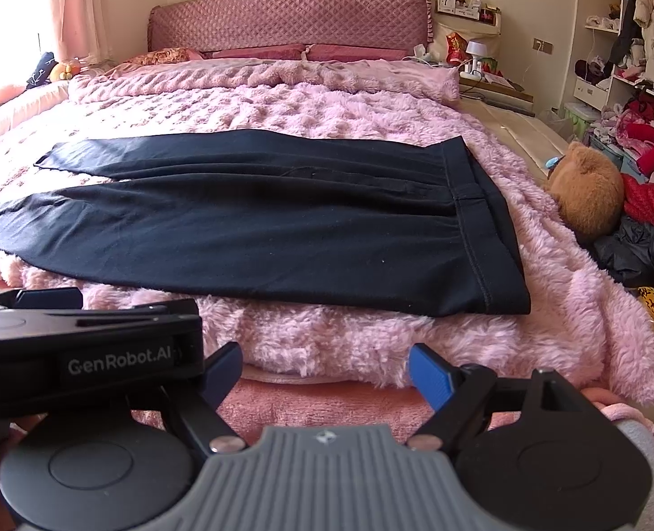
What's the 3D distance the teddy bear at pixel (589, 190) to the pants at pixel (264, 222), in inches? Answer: 18.0 in
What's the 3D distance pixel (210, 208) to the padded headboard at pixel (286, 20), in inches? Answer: 80.2 in
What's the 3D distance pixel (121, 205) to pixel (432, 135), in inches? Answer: 18.9 in
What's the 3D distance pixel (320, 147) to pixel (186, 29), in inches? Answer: 87.6 in
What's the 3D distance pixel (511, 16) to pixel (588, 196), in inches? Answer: 88.5 in
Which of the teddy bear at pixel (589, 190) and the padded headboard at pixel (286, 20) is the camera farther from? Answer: the padded headboard
